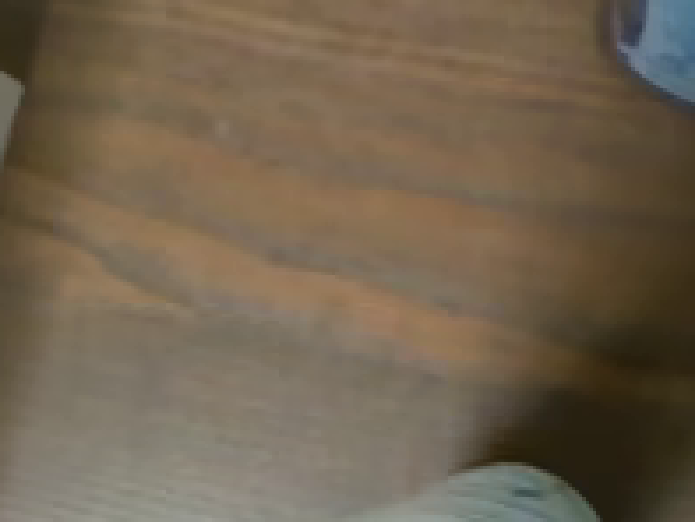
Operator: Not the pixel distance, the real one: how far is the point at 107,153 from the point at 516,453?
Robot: 14.3 cm
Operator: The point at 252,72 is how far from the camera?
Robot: 32.5 cm
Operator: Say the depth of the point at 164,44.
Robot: 33.1 cm
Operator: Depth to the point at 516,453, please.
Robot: 29.8 cm
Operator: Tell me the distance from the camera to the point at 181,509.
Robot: 31.3 cm
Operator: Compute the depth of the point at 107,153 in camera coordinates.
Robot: 33.0 cm
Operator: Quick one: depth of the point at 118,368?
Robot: 32.2 cm
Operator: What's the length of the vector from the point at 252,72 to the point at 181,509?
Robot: 12.3 cm
